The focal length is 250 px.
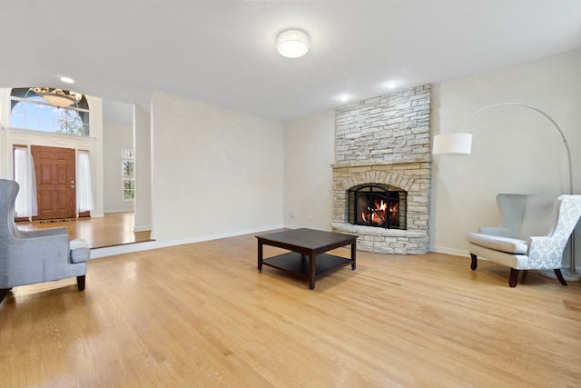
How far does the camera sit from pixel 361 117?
5141 millimetres

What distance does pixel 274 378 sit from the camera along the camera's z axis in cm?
148

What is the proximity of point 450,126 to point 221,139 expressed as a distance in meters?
4.38

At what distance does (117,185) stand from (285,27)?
9095 millimetres

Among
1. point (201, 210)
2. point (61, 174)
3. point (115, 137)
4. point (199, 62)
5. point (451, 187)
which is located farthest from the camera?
point (115, 137)

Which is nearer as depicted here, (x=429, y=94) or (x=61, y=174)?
(x=429, y=94)

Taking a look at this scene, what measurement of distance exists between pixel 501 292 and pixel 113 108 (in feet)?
33.5

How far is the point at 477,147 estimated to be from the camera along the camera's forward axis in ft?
12.9

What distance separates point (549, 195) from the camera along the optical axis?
3.24m

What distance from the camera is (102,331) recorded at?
1.97 metres

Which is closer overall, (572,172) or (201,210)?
(572,172)

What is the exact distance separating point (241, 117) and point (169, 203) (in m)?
2.55

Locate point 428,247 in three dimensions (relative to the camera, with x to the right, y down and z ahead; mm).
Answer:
(2385, 929, 4371)

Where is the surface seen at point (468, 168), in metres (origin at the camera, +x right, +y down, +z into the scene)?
(2.84, -0.41, 4.02)

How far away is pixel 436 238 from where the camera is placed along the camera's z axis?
438 centimetres

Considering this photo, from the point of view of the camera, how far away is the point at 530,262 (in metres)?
2.80

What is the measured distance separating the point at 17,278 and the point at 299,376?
282cm

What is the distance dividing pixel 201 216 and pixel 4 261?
2.99 metres

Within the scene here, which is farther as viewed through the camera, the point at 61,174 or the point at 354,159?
the point at 61,174

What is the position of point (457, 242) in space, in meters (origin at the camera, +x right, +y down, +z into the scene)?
(2.76, 0.79, 4.16)

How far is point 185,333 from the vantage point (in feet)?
6.37

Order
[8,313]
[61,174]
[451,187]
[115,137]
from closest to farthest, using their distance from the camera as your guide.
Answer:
[8,313] → [451,187] → [61,174] → [115,137]

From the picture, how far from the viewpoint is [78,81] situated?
4.18 meters
